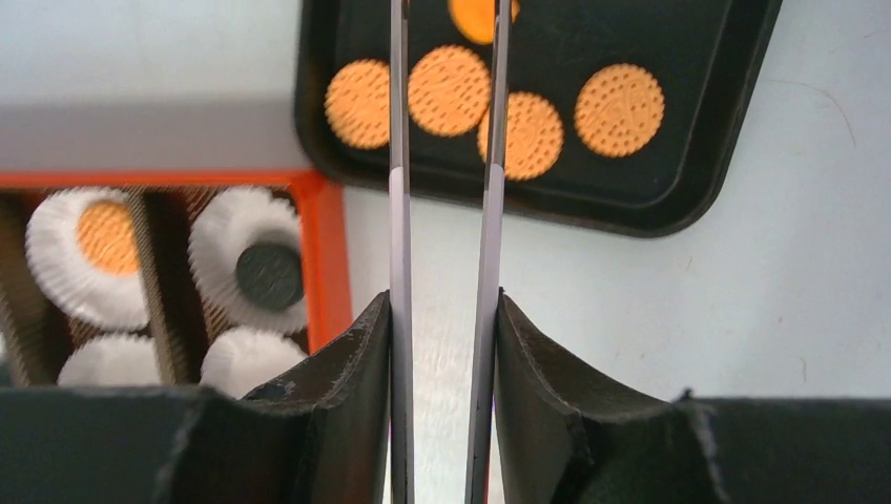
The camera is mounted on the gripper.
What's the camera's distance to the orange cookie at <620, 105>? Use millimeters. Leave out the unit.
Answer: 249
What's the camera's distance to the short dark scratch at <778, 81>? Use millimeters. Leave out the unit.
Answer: 249
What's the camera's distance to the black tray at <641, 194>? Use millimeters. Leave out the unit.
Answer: 270
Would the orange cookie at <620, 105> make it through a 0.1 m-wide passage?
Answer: Yep.
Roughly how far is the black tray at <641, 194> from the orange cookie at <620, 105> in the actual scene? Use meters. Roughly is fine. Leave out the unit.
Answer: 0.05
